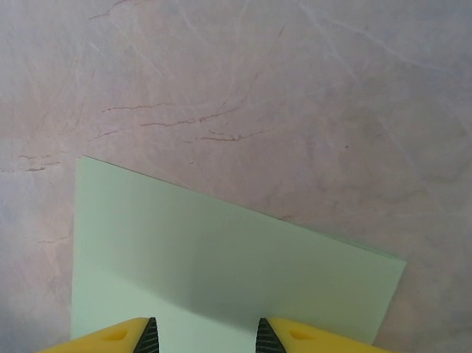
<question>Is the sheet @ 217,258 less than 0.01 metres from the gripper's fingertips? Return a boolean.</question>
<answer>False</answer>
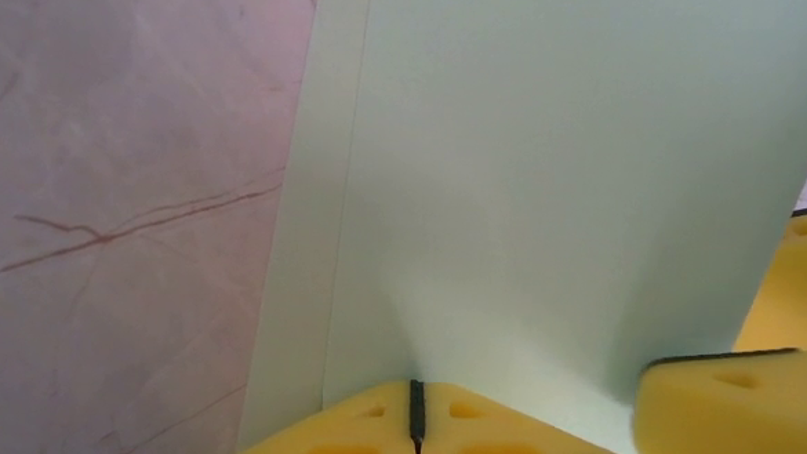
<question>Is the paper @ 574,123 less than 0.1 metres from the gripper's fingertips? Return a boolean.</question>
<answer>True</answer>
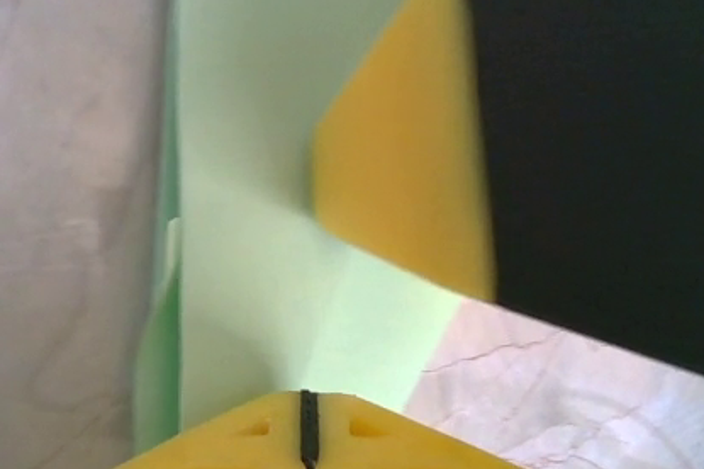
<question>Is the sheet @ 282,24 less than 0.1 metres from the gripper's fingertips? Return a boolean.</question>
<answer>True</answer>
